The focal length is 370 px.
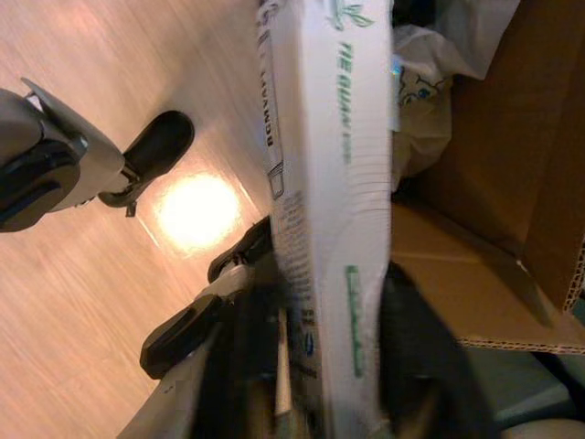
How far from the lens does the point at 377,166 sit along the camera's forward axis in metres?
0.074

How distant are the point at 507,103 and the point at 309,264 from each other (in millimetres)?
328

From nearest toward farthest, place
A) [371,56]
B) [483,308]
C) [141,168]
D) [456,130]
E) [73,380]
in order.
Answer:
[371,56], [483,308], [456,130], [141,168], [73,380]

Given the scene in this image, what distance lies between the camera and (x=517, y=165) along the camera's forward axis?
308 mm

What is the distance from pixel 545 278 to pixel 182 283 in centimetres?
54.3

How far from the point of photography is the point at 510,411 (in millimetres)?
508

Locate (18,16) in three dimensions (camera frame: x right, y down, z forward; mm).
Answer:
(-408, -295, 556)

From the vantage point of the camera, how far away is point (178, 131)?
1.835ft

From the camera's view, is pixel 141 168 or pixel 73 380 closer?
pixel 141 168

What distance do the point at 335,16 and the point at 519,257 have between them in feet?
0.954

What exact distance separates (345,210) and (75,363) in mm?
789

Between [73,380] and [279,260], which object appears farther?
[73,380]

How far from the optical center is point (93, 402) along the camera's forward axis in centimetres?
70.5

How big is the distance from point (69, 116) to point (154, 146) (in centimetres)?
23.9

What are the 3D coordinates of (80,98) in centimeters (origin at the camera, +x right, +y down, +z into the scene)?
(-33.5, -18.5, 58.5)

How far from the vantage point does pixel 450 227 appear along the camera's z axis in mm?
367

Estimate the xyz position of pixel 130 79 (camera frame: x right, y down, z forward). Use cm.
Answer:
(-25.4, -21.2, 57.9)

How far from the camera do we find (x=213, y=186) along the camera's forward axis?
0.619 metres

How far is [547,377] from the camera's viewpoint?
52.1 cm

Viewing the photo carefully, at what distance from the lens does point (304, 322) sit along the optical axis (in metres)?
0.076

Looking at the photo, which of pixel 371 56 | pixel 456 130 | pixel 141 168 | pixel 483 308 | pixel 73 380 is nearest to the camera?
pixel 371 56

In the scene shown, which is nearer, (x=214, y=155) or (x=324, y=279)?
(x=324, y=279)

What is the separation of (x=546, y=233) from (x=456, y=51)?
7.88 inches
